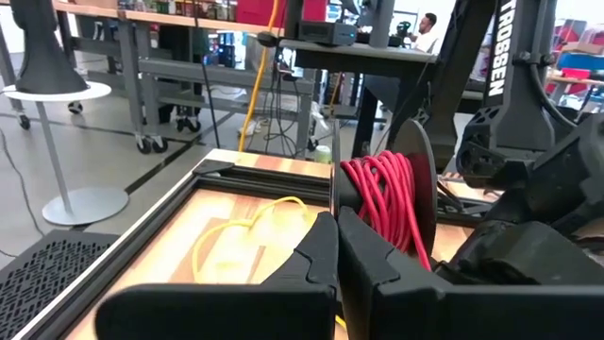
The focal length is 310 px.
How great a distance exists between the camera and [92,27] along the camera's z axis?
9.372 ft

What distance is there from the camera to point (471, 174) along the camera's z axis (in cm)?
28.6

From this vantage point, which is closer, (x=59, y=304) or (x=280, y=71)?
(x=59, y=304)

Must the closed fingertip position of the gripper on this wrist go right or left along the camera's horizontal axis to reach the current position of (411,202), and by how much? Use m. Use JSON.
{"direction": "right", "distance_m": 0.033}

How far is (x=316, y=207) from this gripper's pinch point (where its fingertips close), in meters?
0.426

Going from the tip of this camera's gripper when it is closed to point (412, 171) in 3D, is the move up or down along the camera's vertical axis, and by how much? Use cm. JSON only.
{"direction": "up", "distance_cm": 2.0}

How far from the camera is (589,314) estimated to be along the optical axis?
0.116 feet

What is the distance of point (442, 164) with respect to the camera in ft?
1.527

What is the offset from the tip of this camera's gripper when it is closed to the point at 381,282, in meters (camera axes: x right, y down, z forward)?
(0.005, 0.003, -0.050)

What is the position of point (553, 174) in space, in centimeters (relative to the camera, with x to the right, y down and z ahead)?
(17.6, 0.1, 21.4)

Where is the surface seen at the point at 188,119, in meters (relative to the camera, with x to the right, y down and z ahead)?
(-1.077, -0.496, 2.826)

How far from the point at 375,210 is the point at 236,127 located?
3.048 m

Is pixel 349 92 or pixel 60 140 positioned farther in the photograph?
pixel 349 92

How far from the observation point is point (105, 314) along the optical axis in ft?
0.114

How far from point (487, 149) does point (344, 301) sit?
248mm

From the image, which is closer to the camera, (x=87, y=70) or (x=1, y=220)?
(x=1, y=220)

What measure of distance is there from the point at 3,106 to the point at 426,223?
391.1 centimetres

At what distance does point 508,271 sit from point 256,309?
0.692 feet

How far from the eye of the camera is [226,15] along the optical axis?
2.042 meters

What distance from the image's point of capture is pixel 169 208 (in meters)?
0.451

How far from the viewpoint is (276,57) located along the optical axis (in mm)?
850

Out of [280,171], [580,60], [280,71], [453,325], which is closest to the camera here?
[453,325]

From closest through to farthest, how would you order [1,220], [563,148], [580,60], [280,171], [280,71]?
[563,148], [280,171], [280,71], [1,220], [580,60]

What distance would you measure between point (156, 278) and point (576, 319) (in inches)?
15.41

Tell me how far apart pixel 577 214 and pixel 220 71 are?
7.227 ft

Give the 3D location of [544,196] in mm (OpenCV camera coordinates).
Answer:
(173, 17, 218)

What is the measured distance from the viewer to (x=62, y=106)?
10.089ft
